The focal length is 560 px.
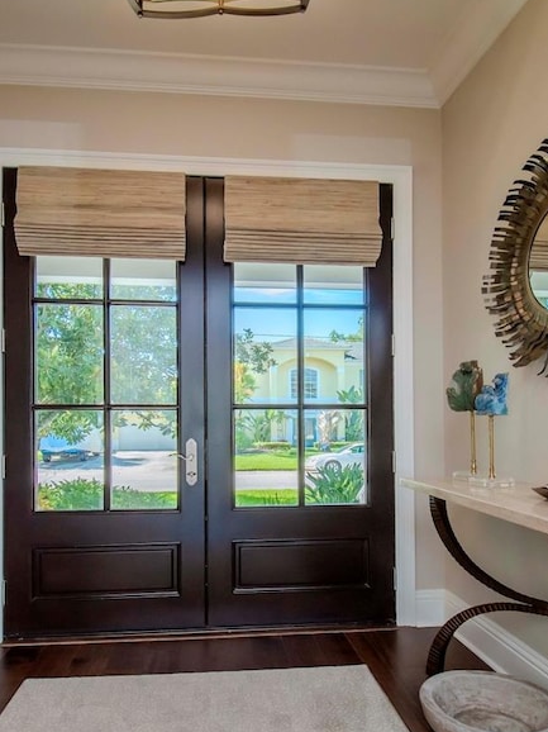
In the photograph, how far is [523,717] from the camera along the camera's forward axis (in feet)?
5.94

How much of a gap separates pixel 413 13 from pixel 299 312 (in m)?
1.40

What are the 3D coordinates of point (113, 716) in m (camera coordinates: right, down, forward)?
(-0.58, 1.28, 1.94)

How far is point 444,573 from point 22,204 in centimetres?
284

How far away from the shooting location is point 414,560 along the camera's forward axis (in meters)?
2.86

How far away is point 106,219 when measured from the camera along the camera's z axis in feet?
9.30

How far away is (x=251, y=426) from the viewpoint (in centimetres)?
288

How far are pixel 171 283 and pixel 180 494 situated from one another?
108cm

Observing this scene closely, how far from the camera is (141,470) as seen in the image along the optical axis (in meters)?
2.81

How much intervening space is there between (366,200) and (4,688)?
2788 millimetres

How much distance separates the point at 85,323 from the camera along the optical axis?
286 centimetres

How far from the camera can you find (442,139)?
3.07 meters

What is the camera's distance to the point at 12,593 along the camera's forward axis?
2704mm

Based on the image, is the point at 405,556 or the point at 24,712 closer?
the point at 24,712

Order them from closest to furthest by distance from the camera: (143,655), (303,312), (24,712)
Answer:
(24,712) → (143,655) → (303,312)

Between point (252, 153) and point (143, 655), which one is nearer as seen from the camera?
point (143, 655)

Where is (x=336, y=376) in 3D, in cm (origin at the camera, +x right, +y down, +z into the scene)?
(33, 7, 294)

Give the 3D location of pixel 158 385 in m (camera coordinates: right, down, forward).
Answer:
(-0.59, 0.11, 2.87)

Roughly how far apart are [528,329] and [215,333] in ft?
4.82

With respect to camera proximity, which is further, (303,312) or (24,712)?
(303,312)

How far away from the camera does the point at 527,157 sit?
2280mm

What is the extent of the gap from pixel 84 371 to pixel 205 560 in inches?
44.7

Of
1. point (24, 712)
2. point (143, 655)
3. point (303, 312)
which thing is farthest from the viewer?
point (303, 312)
